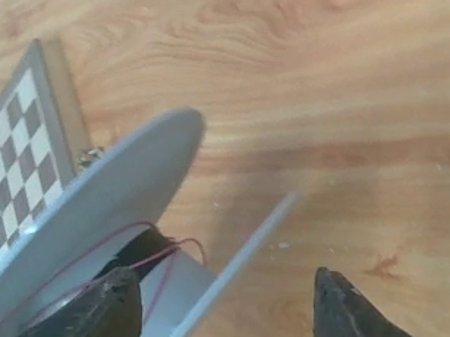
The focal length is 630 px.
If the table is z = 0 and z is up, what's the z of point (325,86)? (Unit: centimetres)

approximately 0.0 cm

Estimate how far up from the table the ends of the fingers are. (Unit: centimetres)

approximately 19.4 cm

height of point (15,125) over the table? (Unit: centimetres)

approximately 2.6 cm

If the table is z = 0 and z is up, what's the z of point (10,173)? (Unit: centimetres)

approximately 2.6 cm

